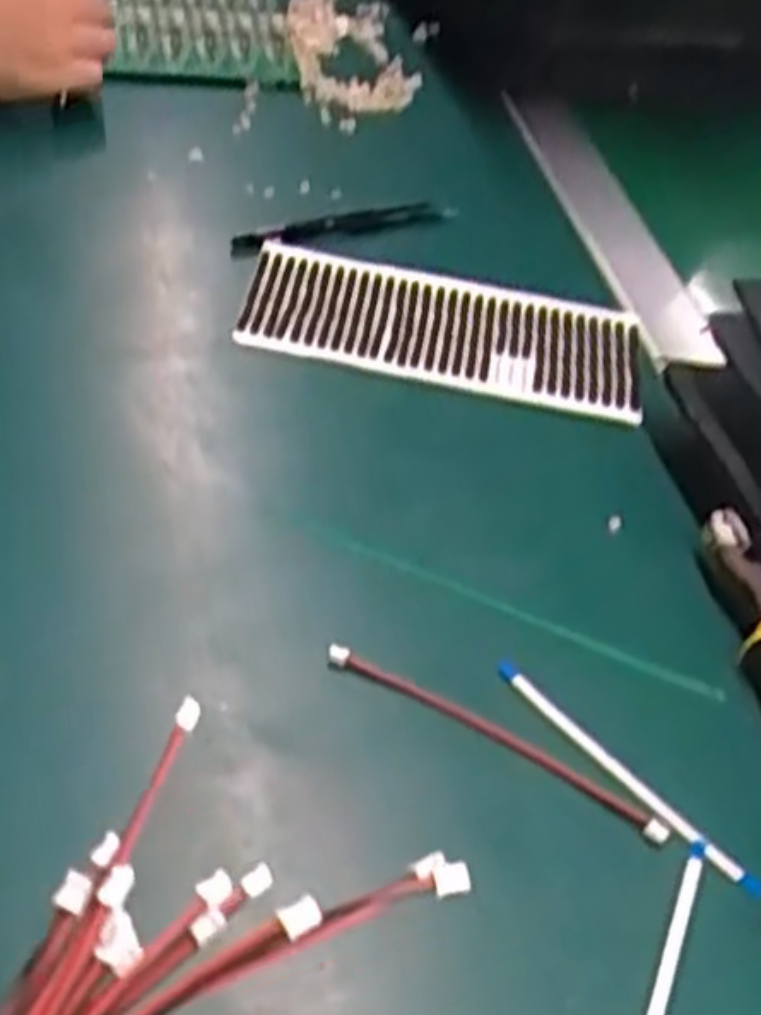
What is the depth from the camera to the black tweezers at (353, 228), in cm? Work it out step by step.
Opposite edges: (230, 246), (445, 209)
Physical span parallel to the image plane: about 11.7 cm
Span in pixels = sqrt((445 - 230)^2 + (246 - 209)^2) = 218 px
Focal length: about 1240 px
Distance = focal length * physical span / span in pixels = 1240 * 11.7 / 218 = 66.6 cm
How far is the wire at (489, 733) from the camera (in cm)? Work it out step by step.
Opposite edges: (329, 648), (668, 836)
Physical span parallel to the image plane: about 14.0 cm
Span in pixels = sqrt((668 - 329)^2 + (836 - 648)^2) = 388 px
Distance = focal length * physical span / span in pixels = 1240 * 14.0 / 388 = 44.7 cm
